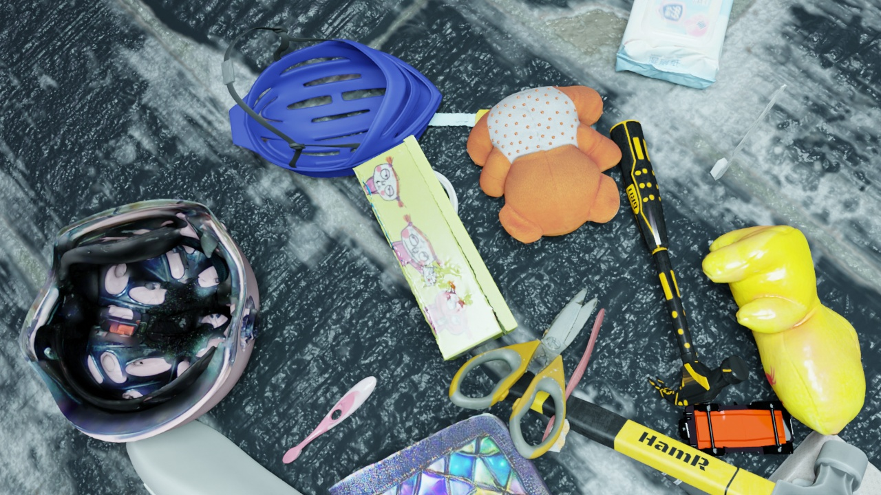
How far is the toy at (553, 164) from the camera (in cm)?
70.1
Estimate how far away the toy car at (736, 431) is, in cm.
62.3
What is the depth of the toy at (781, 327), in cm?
59.7
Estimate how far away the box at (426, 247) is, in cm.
66.8
